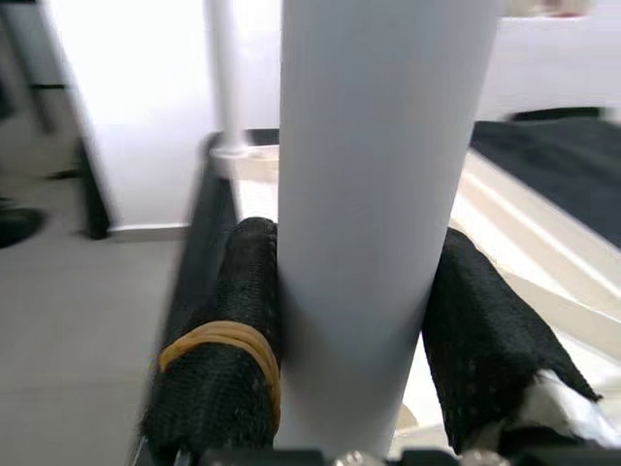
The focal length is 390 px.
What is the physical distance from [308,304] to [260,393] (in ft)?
0.063

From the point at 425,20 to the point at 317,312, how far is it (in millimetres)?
49

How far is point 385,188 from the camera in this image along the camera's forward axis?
2.40 inches

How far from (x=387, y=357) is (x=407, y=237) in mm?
27

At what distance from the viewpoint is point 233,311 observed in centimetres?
6.3

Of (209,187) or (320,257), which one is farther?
(209,187)

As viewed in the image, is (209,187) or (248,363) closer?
(248,363)

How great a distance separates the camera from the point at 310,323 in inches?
2.93

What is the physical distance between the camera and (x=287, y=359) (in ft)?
0.269

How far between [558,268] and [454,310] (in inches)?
13.67

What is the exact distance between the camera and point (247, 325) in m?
0.061

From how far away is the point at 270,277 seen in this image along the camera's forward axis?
7.4cm

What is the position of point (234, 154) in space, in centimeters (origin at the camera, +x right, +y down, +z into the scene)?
(-10.2, -9.7, 52.7)

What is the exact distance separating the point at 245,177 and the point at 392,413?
1.465 feet

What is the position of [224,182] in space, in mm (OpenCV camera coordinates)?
(-112, -60, 518)

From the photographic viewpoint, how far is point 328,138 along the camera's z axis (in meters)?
0.060

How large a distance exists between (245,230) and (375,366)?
3.8cm

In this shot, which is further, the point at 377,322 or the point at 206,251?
the point at 206,251

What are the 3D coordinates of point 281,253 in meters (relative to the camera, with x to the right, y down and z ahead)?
(-0.005, 0.005, 0.074)

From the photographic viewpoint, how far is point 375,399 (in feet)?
0.273

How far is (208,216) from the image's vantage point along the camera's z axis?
0.455 m
